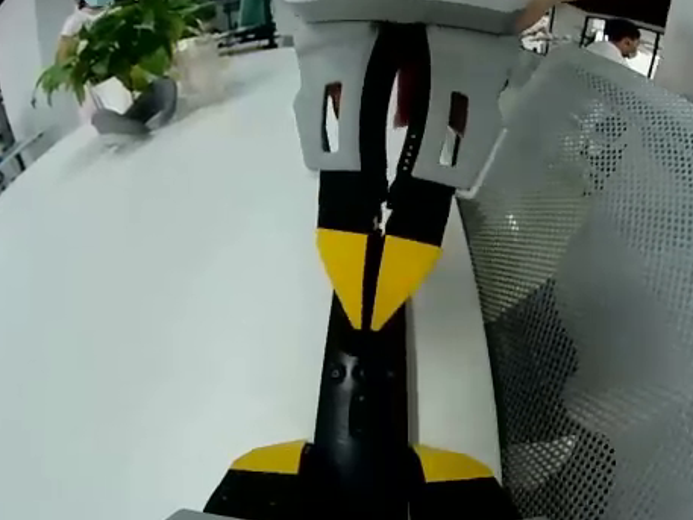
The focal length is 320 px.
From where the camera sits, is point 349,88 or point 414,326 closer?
point 349,88

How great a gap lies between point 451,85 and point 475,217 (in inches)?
5.48

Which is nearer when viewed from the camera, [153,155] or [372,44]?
[372,44]

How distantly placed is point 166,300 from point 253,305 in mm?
64

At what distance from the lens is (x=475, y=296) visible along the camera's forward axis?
0.574 ft

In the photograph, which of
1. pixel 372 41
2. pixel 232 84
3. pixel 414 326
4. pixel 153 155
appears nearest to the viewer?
pixel 372 41

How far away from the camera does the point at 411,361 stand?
0.148 metres

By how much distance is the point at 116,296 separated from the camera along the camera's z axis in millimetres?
188

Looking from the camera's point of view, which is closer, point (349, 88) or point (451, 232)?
point (349, 88)

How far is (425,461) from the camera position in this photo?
0.273ft

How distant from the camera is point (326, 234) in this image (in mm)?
123

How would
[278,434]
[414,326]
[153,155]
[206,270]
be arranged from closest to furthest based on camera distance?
[278,434], [414,326], [206,270], [153,155]

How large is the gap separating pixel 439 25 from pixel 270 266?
164mm

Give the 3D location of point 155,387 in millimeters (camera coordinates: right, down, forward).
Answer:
(-105, 66, 141)

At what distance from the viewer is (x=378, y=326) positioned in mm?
138

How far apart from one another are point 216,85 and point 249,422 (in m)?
0.606

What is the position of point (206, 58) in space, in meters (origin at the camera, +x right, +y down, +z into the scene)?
(-0.261, -0.375, 0.466)

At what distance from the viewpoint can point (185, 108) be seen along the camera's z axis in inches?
19.81

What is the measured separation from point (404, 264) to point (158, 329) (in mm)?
150

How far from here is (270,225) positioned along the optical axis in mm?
231

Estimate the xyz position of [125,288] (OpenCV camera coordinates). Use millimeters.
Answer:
(-162, 18, 193)

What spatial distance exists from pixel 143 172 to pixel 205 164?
9.9 cm

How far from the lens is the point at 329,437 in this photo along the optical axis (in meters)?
0.107
